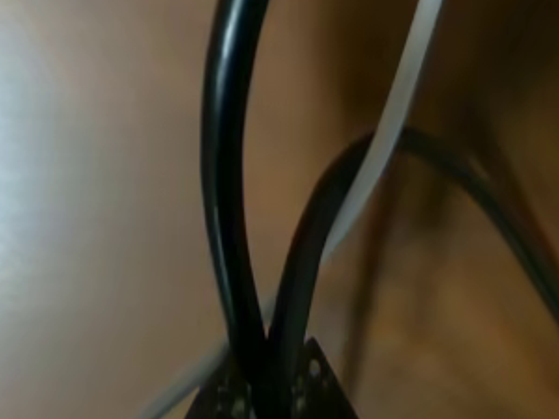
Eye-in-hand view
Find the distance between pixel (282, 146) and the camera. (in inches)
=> ~5.3 in
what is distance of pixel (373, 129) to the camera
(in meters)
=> ~0.136 m
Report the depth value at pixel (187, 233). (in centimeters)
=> ~14.3 cm
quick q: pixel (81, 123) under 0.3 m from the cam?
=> yes
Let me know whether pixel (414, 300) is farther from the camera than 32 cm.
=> no
